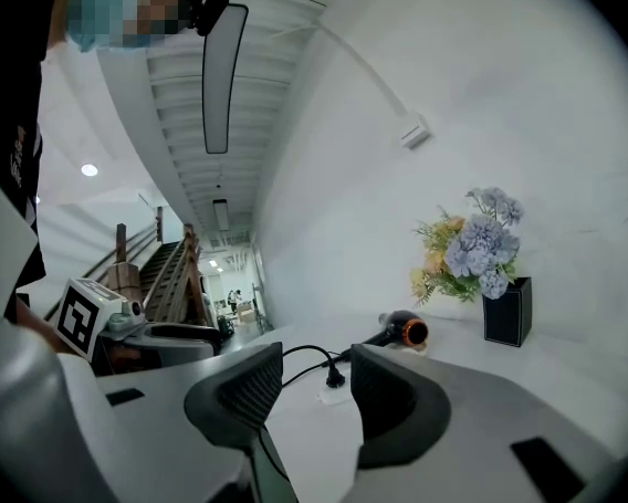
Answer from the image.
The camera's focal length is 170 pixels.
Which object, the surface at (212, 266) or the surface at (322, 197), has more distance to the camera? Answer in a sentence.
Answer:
Between the surface at (212, 266) and the surface at (322, 197), the one lying at greater depth is the surface at (212, 266).
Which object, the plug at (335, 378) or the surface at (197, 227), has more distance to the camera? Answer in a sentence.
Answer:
Between the plug at (335, 378) and the surface at (197, 227), the one lying at greater depth is the surface at (197, 227).
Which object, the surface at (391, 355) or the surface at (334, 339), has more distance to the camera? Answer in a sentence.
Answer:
Between the surface at (391, 355) and the surface at (334, 339), the one lying at greater depth is the surface at (334, 339).
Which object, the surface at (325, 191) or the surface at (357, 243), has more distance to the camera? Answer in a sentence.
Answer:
Between the surface at (325, 191) and the surface at (357, 243), the one lying at greater depth is the surface at (325, 191).
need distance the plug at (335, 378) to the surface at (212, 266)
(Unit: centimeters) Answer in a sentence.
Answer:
Taking depth into account, the plug at (335, 378) and the surface at (212, 266) are 441cm apart.
